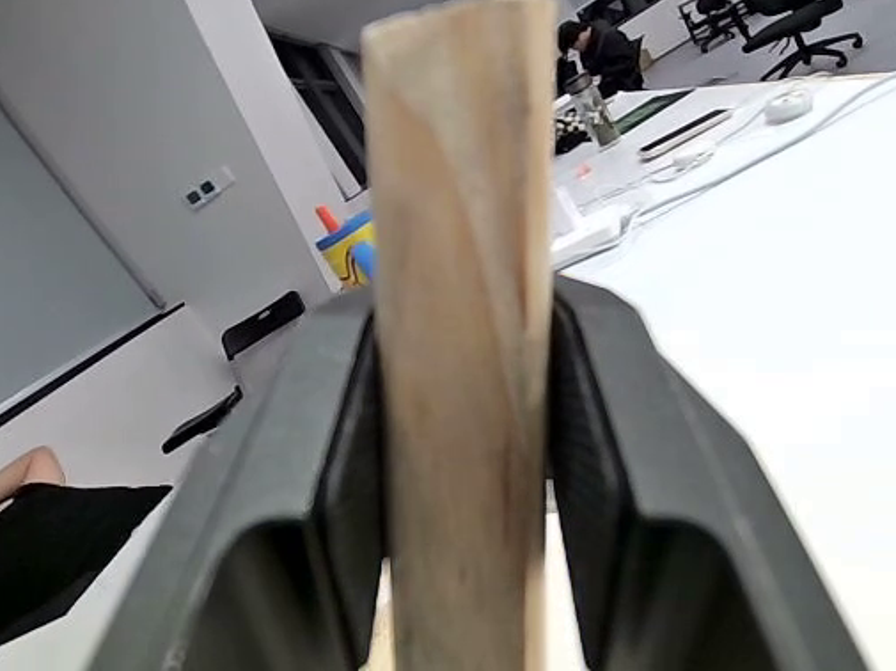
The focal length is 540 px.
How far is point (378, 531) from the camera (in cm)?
7.2
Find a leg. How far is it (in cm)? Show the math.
Position in the image: (458, 119)
Endpoints: (375, 330), (549, 330)
Size in the image = 549 - 375 = 174 px
True size ~ 2.2 cm
Depth = focal length * true size / size in the image = 540 * 2.2 / 174 = 6.8 cm
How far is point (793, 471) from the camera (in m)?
0.258
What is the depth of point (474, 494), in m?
0.071
